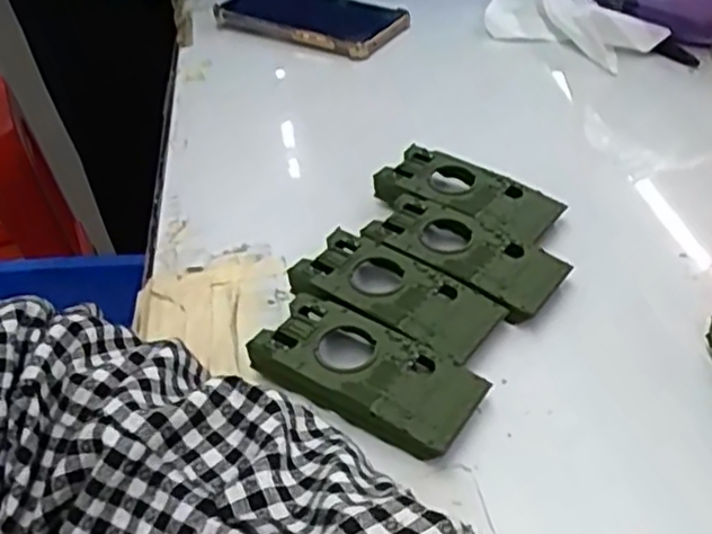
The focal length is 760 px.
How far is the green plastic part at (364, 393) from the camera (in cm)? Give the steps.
Edges: (261, 330), (458, 435)
True size ≈ 10.1 cm
Size in the image = √((458 − 261)² + (435 − 330)²) = 223 px
Distance = focal length × true size / size in the image = 760 × 10.1 / 223 = 34.4 cm
